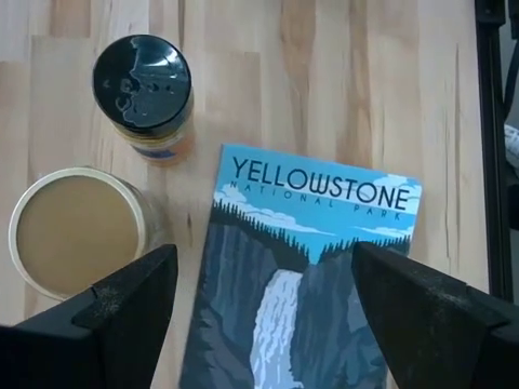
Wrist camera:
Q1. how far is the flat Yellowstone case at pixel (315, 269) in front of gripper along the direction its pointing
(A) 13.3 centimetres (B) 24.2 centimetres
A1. (A) 13.3 centimetres

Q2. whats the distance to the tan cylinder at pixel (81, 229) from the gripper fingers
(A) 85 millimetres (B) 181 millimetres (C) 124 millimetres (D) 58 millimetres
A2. (A) 85 millimetres

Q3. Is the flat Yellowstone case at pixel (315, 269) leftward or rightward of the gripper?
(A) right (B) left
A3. (A) right

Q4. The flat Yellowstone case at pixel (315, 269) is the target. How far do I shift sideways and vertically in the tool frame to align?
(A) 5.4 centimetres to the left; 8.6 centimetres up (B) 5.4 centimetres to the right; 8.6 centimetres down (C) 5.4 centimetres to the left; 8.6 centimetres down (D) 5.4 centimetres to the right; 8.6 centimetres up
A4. (B) 5.4 centimetres to the right; 8.6 centimetres down

